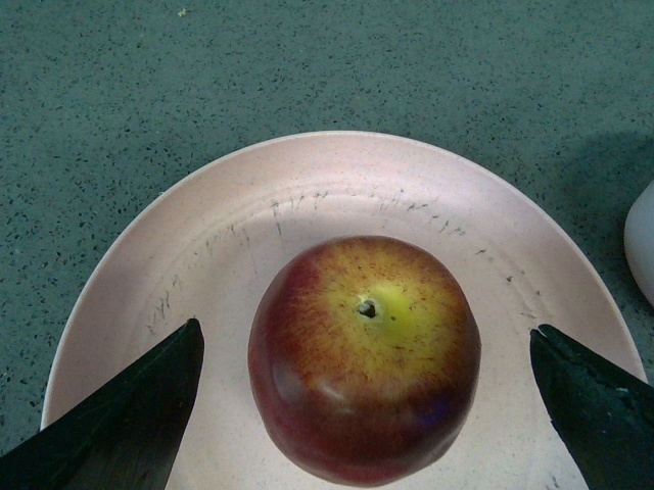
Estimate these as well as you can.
Input: Is distance camera to point (345, 182) smaller than 110 mm? Answer in JSON.
Output: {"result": false}
Input: What's the camera's distance to point (165, 290), in millimetres? Answer in JSON.
Output: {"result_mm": 179}
Input: how far behind point (205, 136), depth-wise, is point (550, 30), in millimetres? Answer in JSON.
Output: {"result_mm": 61}
Input: Is point (114, 81) less than 400 mm away from where the picture was taken? Answer in JSON.
Output: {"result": true}
Input: Quick one: depth of point (575, 174), in millimetres? Answer in JSON.
Output: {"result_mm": 231}
